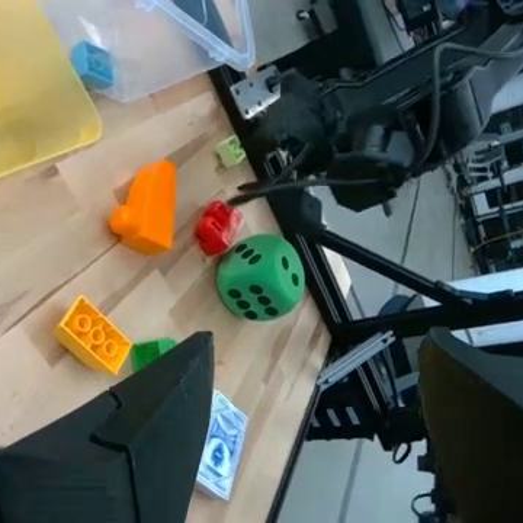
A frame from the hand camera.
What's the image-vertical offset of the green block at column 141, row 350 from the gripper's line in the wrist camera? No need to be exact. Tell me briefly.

Looks like 162 mm down.

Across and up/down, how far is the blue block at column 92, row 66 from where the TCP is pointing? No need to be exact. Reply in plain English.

177 mm left and 81 mm up in the end effector's frame.

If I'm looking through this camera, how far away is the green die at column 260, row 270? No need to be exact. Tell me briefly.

Looks like 524 mm.

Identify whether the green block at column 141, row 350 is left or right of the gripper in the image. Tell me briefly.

Left for the green block at column 141, row 350.

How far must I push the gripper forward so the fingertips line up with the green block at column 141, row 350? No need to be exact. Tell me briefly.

277 mm ahead.

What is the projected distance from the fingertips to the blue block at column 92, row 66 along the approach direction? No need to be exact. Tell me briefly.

368 mm.

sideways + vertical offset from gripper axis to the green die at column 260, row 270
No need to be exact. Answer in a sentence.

The in-plane displacement from the gripper axis to the green die at column 260, row 270 amounts to 25 mm left and 129 mm down.

